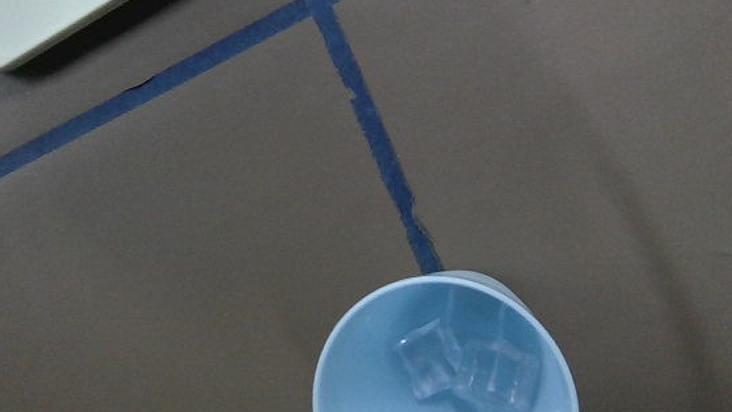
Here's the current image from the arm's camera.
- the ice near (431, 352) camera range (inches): 9.9
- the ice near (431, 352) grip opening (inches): 0.9
